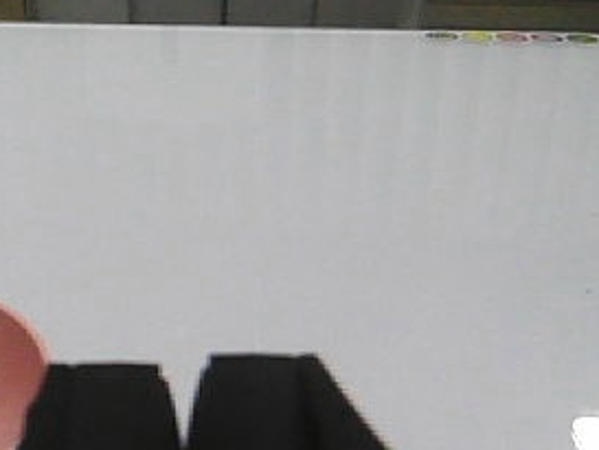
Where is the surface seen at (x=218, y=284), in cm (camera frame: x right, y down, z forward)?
(-3.9, 2.9, 52.8)

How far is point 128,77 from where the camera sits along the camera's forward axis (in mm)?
786

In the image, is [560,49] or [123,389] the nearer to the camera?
[123,389]

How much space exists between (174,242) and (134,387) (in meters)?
0.45

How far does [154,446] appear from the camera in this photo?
0.10 metres

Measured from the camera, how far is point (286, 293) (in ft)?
1.73

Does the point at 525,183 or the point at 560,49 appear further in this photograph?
the point at 560,49

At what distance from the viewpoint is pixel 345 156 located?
0.68 meters

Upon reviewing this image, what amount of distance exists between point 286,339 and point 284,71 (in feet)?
1.20

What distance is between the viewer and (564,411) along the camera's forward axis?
0.46 metres

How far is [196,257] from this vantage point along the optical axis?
551mm

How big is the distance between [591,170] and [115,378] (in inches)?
23.80

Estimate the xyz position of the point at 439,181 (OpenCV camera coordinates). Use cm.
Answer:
(8.2, -2.7, 65.7)

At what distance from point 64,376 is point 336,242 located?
0.46m

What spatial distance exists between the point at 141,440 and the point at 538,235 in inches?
20.36

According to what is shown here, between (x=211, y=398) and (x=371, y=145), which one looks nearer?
(x=211, y=398)

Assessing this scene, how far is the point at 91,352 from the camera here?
0.47 m

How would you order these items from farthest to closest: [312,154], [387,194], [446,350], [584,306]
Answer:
[312,154] > [387,194] > [584,306] > [446,350]

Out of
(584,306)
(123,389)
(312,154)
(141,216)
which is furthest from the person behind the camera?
(312,154)

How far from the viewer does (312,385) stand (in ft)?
0.39

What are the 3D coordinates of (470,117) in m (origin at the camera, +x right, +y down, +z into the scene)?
(0.115, -0.073, 0.751)

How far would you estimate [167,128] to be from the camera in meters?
0.70

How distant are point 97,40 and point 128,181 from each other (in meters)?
0.27
